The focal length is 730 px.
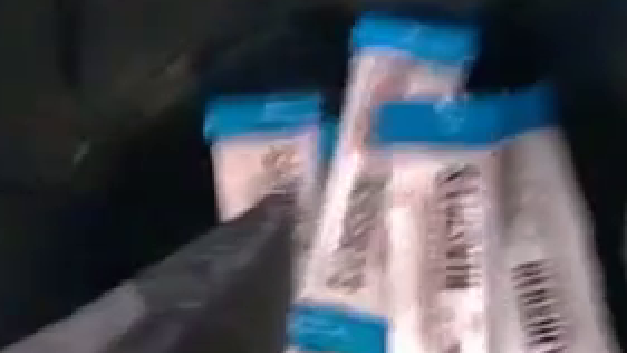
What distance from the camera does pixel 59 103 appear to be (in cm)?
16.4

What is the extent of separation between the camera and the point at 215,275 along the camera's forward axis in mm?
80

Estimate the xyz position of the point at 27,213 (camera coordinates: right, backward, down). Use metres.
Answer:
(-0.064, -0.173, 0.008)

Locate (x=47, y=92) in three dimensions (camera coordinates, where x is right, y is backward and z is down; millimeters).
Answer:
(-56, -161, -18)

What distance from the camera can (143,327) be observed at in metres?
0.069

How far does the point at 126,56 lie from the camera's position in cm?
16.4

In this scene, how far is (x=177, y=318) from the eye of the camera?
0.232 feet

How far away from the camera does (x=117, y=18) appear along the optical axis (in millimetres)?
154

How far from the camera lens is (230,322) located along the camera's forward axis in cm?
8.1

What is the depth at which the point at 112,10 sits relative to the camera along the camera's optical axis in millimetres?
151

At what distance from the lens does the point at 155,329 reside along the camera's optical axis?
69 mm
